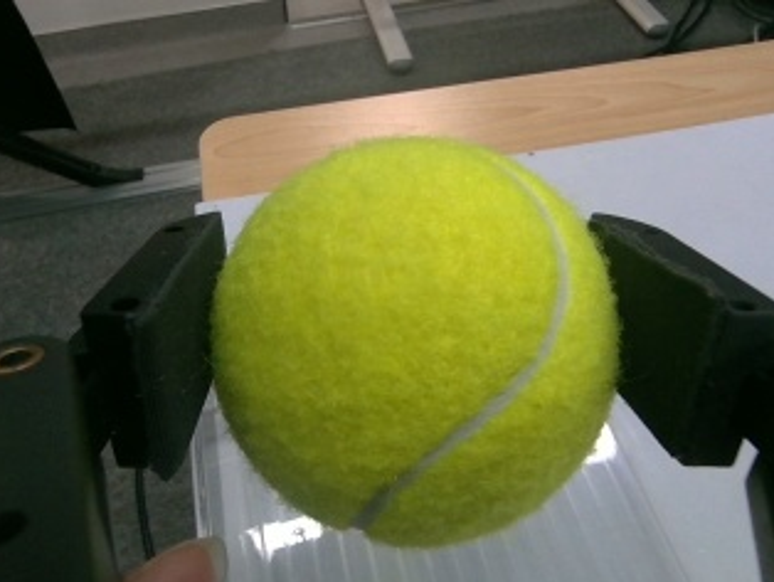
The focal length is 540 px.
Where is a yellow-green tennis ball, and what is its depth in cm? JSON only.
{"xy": [417, 339], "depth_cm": 7.7}
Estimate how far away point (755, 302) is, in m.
0.075
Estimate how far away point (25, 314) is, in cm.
108.0
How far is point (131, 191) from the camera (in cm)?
128.0
